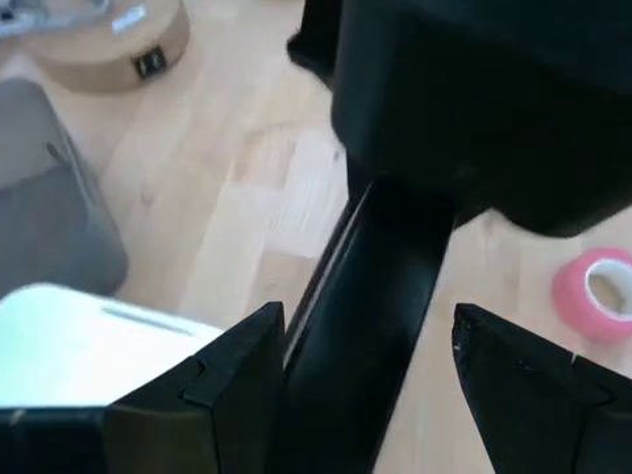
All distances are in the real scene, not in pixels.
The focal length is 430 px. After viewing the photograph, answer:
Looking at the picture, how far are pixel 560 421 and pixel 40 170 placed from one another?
381 millimetres

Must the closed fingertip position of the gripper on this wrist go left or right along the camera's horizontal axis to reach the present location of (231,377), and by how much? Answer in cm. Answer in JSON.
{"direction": "left", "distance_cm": 2.6}

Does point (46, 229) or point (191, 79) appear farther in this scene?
point (191, 79)

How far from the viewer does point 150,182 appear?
0.34 metres

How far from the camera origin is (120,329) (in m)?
0.21

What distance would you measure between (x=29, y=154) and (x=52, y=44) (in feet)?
0.33

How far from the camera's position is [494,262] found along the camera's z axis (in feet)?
1.03

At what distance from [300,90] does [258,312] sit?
1.047 feet

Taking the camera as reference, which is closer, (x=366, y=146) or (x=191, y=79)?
(x=366, y=146)

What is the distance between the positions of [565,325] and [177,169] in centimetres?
31.4

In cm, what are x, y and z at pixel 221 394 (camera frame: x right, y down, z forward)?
(-1.4, 2.3, 6.2)

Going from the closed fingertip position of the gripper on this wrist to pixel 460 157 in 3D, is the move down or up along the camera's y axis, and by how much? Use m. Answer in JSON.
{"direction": "up", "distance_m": 0.031}

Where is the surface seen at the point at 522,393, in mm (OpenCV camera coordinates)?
(36, 27, 73)

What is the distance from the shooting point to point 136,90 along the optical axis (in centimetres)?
37.8

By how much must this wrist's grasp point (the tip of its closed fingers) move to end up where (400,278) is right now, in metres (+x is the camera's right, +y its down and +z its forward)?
(0.011, -0.009, 0.010)

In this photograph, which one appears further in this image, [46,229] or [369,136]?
[46,229]

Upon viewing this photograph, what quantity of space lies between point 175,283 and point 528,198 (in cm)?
28.0

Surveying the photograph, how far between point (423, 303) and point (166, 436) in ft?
0.28

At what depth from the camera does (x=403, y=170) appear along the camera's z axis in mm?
64

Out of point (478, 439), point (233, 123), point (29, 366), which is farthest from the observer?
point (233, 123)

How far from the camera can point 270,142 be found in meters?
0.36

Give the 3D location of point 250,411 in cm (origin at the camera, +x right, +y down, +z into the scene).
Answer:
(-1.2, 3.1, 7.6)

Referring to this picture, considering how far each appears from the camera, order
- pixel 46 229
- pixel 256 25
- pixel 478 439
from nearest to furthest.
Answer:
pixel 478 439 < pixel 46 229 < pixel 256 25

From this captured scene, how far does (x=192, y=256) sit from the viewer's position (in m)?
0.31

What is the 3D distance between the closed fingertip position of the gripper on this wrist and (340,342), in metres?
0.01

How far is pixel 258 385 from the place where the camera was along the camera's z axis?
0.08 metres

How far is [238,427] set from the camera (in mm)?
69
